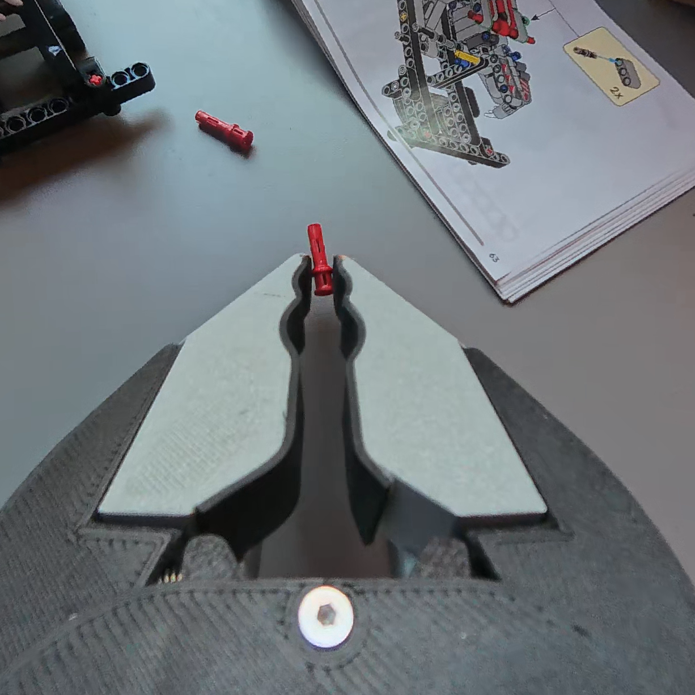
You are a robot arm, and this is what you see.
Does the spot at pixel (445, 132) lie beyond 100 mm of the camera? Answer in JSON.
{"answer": true}

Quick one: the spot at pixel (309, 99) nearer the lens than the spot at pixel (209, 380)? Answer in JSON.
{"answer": false}

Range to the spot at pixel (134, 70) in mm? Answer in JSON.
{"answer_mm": 159}

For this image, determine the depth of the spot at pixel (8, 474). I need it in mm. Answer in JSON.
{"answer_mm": 141}

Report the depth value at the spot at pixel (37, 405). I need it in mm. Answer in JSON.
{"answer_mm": 146}

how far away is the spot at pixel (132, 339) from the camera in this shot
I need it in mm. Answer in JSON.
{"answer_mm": 153}

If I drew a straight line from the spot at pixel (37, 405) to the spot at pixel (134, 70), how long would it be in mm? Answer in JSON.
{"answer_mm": 126}

